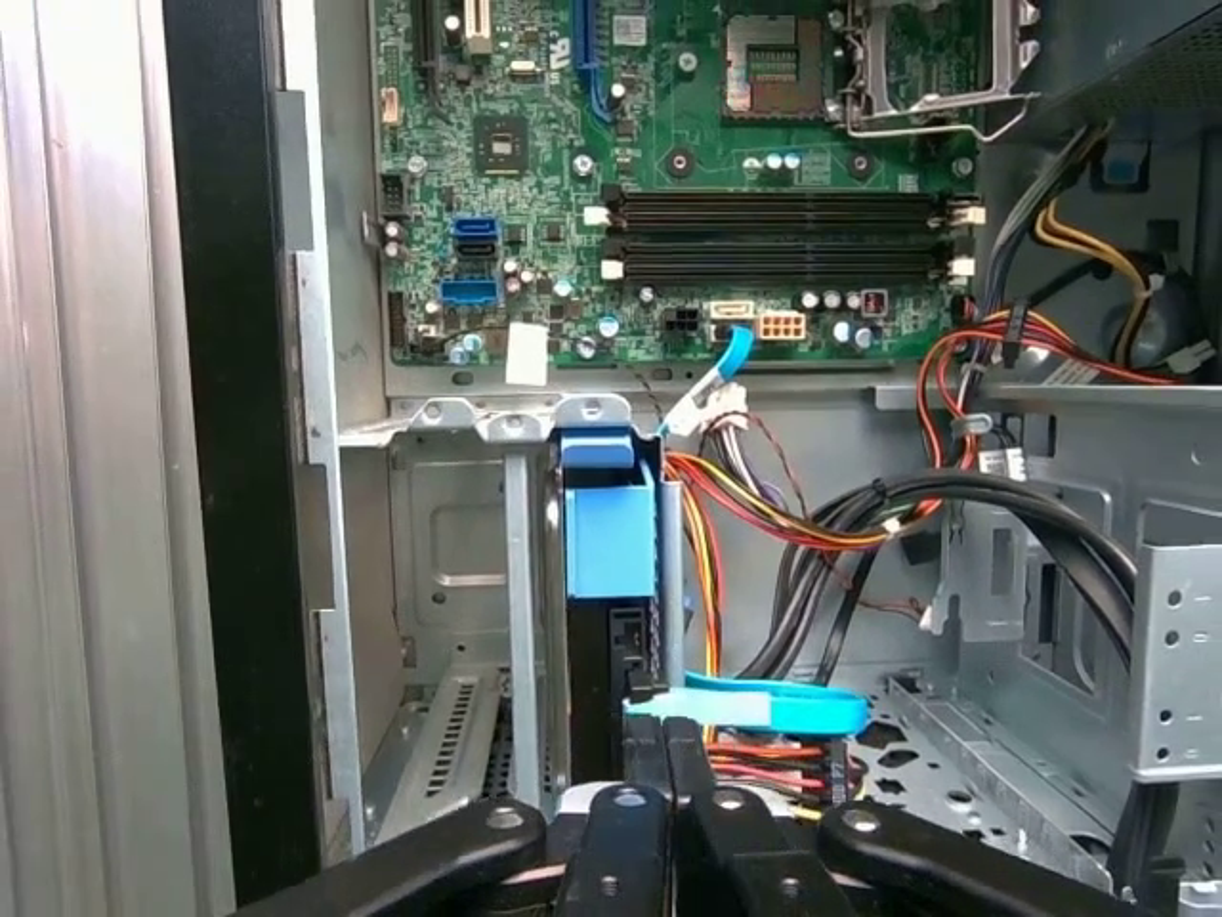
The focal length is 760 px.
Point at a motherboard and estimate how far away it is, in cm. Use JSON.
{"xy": [631, 176], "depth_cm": 31.6}
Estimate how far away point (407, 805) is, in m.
0.23
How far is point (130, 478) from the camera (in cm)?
33.4
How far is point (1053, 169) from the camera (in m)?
0.31
